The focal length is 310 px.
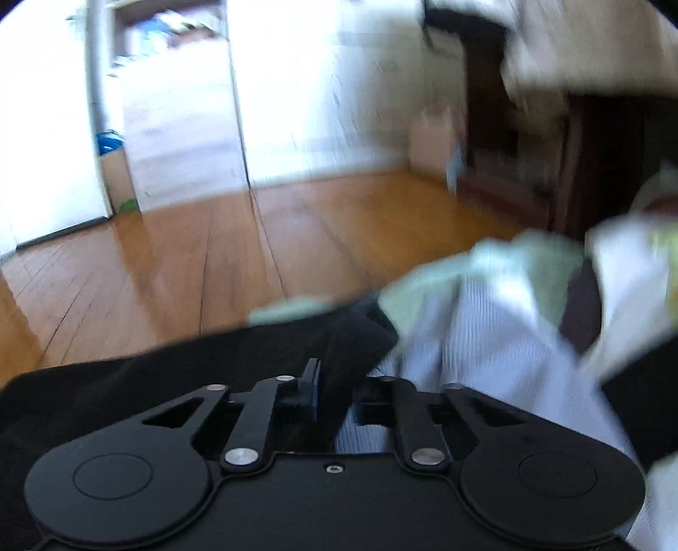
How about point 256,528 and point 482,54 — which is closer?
point 256,528

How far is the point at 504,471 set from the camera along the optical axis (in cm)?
4.7

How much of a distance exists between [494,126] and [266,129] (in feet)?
2.592

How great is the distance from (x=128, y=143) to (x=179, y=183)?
27.4 cm

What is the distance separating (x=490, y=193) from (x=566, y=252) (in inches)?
17.84

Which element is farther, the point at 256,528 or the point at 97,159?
the point at 97,159

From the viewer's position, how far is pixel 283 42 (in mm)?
887

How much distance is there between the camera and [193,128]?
3.171 feet

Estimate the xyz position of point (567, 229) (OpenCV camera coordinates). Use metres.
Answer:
(0.376, -0.102, 0.394)

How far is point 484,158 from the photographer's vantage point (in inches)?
30.00

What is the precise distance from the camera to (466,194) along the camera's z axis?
821 mm

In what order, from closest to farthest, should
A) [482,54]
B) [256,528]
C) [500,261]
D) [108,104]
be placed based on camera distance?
1. [256,528]
2. [500,261]
3. [482,54]
4. [108,104]

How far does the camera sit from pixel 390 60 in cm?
101.1

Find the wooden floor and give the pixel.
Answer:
(211,254)

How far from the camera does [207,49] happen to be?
2.706 feet

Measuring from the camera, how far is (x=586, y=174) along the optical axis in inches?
13.65

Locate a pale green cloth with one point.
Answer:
(423, 292)

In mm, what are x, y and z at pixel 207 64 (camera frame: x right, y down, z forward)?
(-447, -822, 857)

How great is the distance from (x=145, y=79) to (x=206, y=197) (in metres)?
0.551
